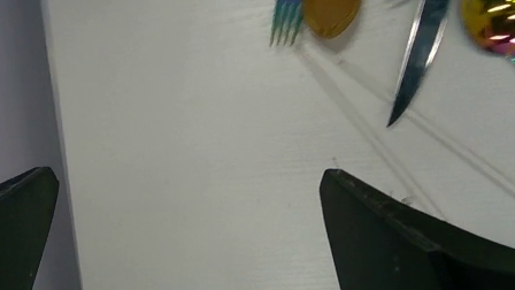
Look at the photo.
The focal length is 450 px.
Q1. Trimming the picture from its right side, which would disappear sooner: the pink-handled knife seen at (427, 17) or the green fork seen at (289, 5)?
A1. the pink-handled knife

Q2. Does nudging the pink-handled knife seen at (427, 17) toward the right edge of the picture mean closing in on the gold spoon seen at (332, 0) sideways?
A2. no

Q3. If this photo were flipped vertically, would the iridescent spoon seen at (496, 9) appear on the left or right side of the gripper?
A3. right

Q4. If the gripper visits the iridescent spoon seen at (496, 9) and then comes home, is the outward part of the trip rightward as seen from the wrist camera?
A4. yes

